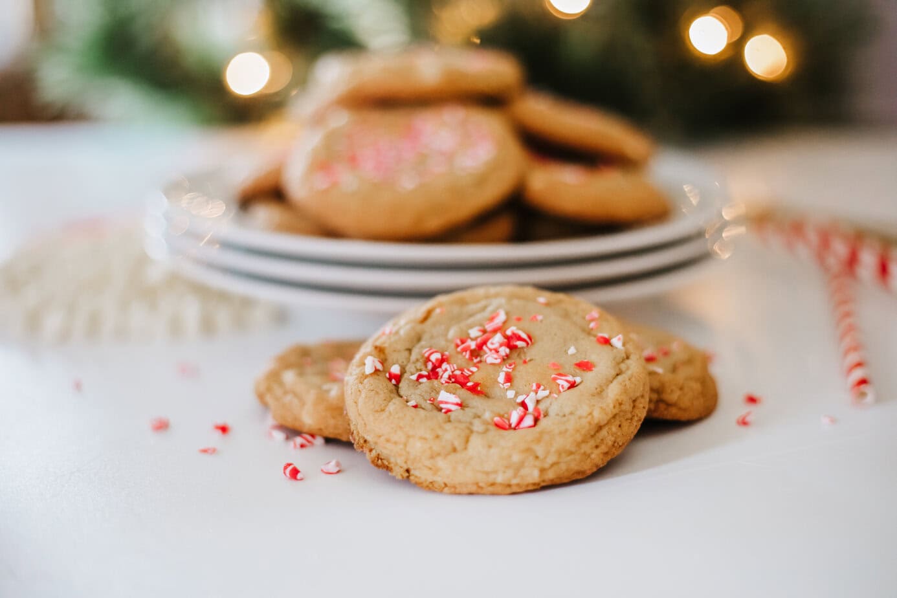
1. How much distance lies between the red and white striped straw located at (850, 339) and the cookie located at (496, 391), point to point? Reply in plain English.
Estimated: 14.1 centimetres.
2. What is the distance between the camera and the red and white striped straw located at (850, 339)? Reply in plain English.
About 38.4 centimetres.
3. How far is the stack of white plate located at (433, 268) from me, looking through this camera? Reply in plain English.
It's 38.2 centimetres away.
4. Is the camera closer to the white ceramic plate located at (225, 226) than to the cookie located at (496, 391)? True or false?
False
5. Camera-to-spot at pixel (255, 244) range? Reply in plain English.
About 39.7 centimetres from the camera.
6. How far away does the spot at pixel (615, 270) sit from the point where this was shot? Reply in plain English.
The depth is 39.2 centimetres.
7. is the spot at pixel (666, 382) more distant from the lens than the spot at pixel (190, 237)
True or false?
False
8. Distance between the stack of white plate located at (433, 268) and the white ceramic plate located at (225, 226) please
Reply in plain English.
They're about 8.1 centimetres apart.
